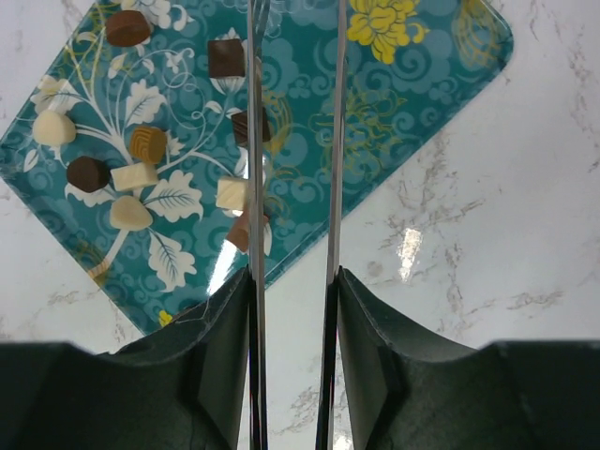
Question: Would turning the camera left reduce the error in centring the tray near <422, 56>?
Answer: no

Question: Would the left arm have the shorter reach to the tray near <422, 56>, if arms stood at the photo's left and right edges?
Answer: no

